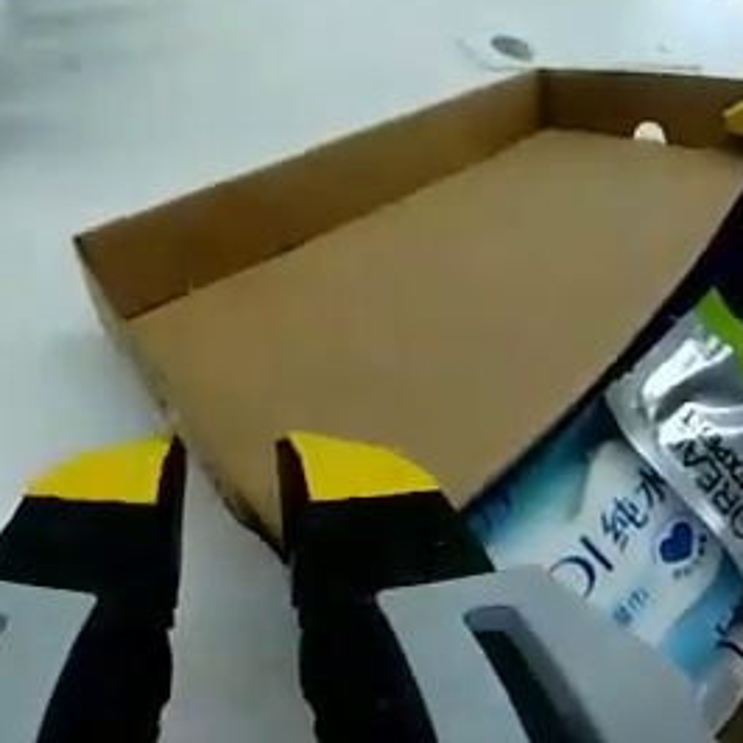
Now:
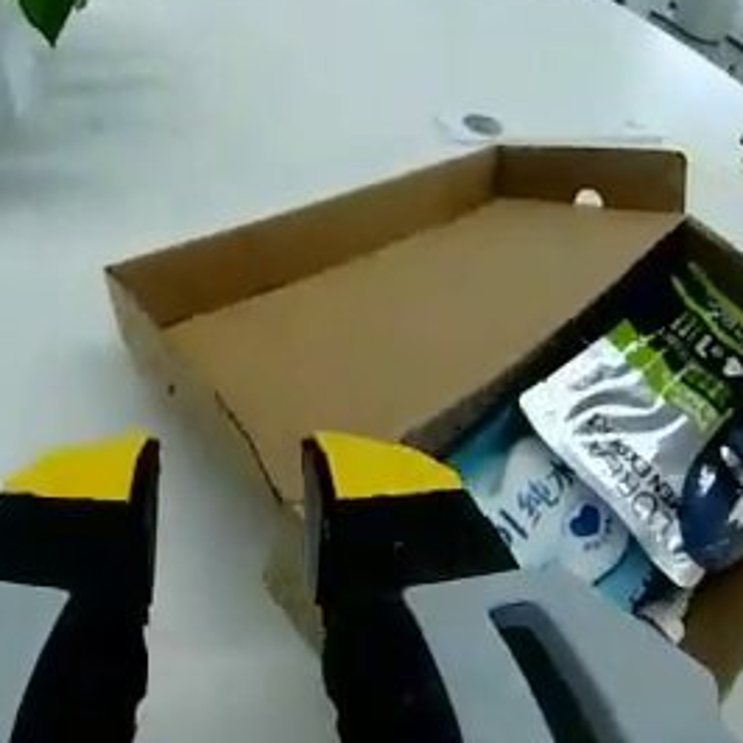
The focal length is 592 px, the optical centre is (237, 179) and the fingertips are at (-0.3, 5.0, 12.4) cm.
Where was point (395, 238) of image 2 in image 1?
[426, 181]
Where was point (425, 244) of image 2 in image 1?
[463, 185]
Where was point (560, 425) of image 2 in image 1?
[650, 426]
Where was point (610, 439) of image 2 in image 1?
[707, 442]
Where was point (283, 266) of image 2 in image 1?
[296, 222]
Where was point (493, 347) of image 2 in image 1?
[568, 326]
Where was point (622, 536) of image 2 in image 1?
[715, 558]
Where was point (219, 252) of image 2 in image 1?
[208, 212]
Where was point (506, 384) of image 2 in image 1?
[593, 377]
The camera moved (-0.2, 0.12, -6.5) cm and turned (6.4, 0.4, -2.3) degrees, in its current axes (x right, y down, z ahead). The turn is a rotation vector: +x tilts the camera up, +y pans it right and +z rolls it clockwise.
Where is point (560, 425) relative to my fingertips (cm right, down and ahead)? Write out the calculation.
Same point in image 1: (650, 426)
Lens distortion: too large to triangulate
Estimated depth ≈ 20.4 cm
Right of the camera ≈ 13.4 cm
Down from the camera ≈ 10.2 cm
From the fingertips = (right, down, depth) − fingertips = (13.4, 10.2, 20.4) − (-0.3, 5.0, 12.4) = (13.7, 5.2, 8.0) cm
Between the fingers? no
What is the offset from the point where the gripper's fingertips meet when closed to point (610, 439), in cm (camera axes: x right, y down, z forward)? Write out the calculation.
Same point in image 1: (707, 442)
Lens distortion: too large to triangulate
Estimated depth ≈ 19.3 cm
Right of the camera ≈ 15.5 cm
Down from the camera ≈ 10.8 cm
From the fingertips = (right, down, depth) − fingertips = (15.5, 10.8, 19.3) − (-0.3, 5.0, 12.4) = (15.8, 5.8, 6.9) cm
Between the fingers? no
